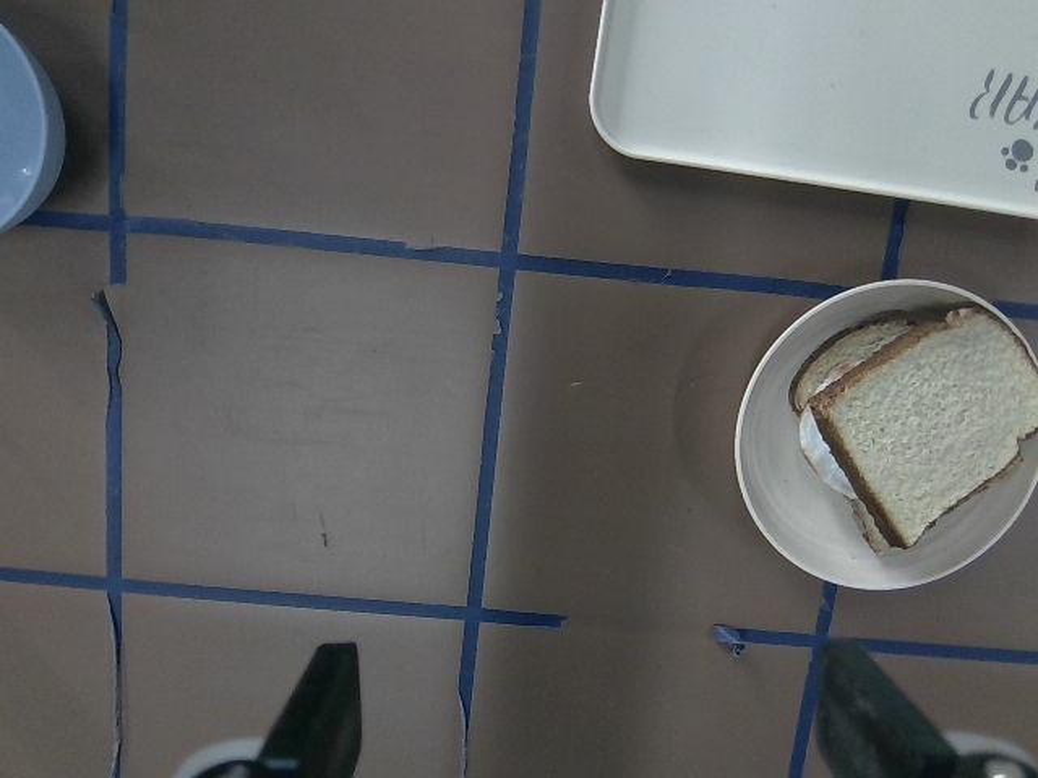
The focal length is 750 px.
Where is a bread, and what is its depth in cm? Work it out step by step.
Pixel: (925, 422)
Edges: (885, 346), (983, 485)
Span in pixels = √((983 - 885)² + (485 - 346)²) = 170 px
Physical span ≈ 11.0 cm
Depth = focal length · physical span / span in pixels = 750 · 11.0 / 170 = 48.5 cm
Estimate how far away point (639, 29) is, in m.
0.445
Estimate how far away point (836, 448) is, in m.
0.448
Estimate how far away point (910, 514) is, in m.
0.456
